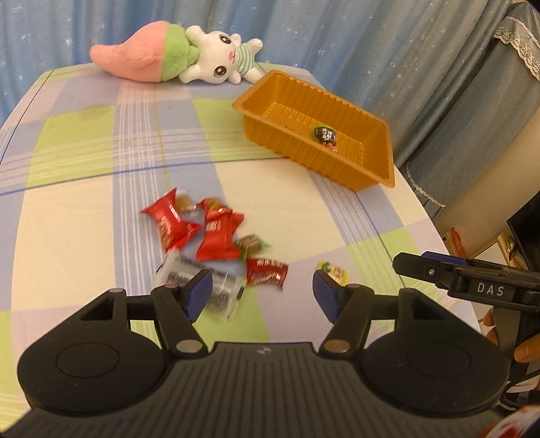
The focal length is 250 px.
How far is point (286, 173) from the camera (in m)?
0.389
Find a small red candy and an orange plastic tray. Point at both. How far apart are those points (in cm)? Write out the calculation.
Small red candy: at (177, 231), depth ≈ 26.0 cm
Orange plastic tray: at (282, 108), depth ≈ 49.6 cm
Offset across the image ≈ 27.4 cm
Depth offset = 49.6 - 26.0 = 23.6 cm
Straight-line distance = √(offset across the image² + depth offset²) = √(27.4² + 23.6²) = 36.2 cm
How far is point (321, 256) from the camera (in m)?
0.319
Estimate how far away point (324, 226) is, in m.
0.349
